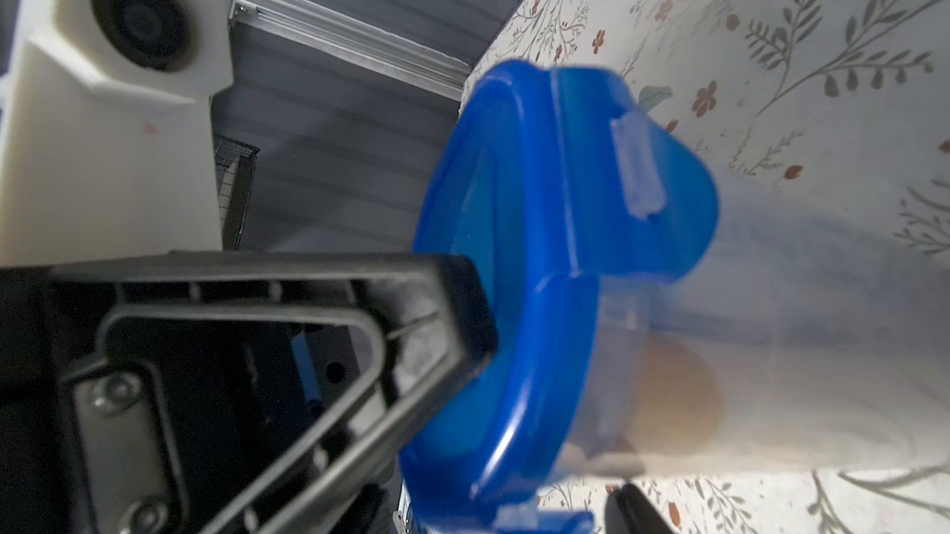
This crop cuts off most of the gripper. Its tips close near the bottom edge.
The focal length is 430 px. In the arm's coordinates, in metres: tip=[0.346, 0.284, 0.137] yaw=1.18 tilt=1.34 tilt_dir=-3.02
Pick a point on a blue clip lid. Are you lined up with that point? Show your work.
Blue clip lid: at (568, 196)
Where the gripper would land if lowered vertically: (506, 507)
Offset right in the image ~ 0.058 m
Offset up in the image ~ 0.032 m
Image right, in the arm's axes = (cos(yaw), sin(yaw)) = (cos(1.18), sin(1.18)) = (0.381, 0.925)
Image up, in the arm's axes = (-sin(yaw), cos(yaw)) = (-0.925, 0.381)
Move = offset right * image right + offset up * image up = 0.058 * (0.381, 0.925) + 0.032 * (-0.925, 0.381) = (-0.008, 0.066) m
Target = tip + move = (0.346, 0.284) + (-0.008, 0.066) = (0.338, 0.350) m
Distance to move = sqrt((-0.008)**2 + 0.066**2) = 0.066 m
Lined up (within 0.02 m)? 0.066 >= 0.02, so no
